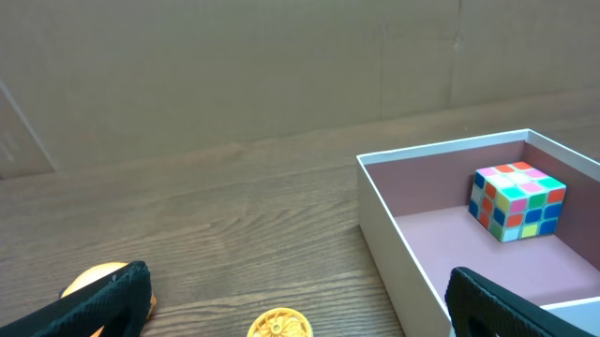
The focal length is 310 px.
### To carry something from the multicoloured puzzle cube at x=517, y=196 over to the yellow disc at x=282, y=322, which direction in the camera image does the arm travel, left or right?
left

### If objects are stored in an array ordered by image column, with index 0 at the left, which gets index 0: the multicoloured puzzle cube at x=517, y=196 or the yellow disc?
the yellow disc

